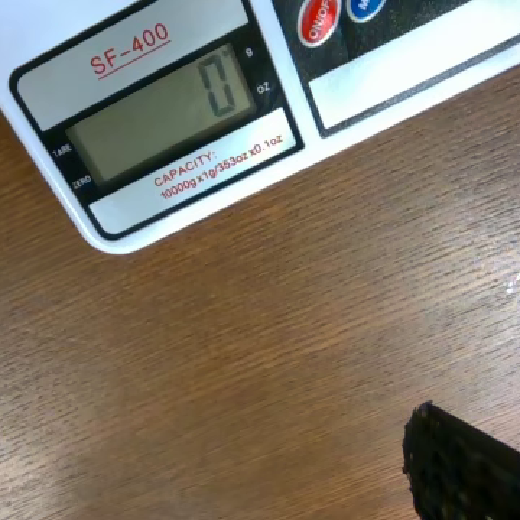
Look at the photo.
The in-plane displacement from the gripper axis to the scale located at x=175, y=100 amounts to 0.5 cm to the left and 5.4 cm up.
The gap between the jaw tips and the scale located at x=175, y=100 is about 8.8 cm.
